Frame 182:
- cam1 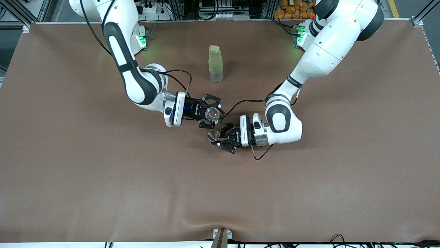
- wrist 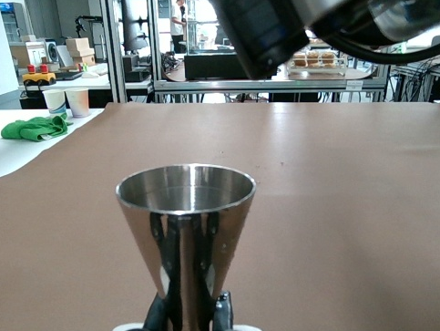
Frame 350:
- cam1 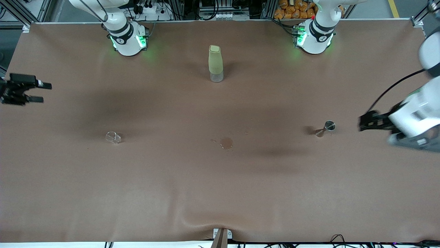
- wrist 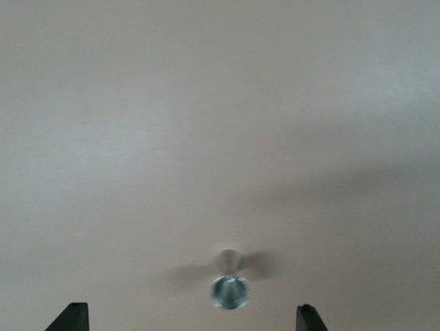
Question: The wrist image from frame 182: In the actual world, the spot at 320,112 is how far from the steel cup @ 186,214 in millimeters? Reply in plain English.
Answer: About 1094 millimetres apart.

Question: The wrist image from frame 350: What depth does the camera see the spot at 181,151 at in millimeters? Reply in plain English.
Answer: Looks like 542 millimetres.

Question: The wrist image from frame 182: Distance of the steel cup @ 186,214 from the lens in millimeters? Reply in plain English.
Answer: It's 104 millimetres away.

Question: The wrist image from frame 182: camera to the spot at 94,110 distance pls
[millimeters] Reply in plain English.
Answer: Roughly 1260 millimetres.

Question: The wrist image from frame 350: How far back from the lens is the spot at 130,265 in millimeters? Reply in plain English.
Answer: Its depth is about 556 millimetres.

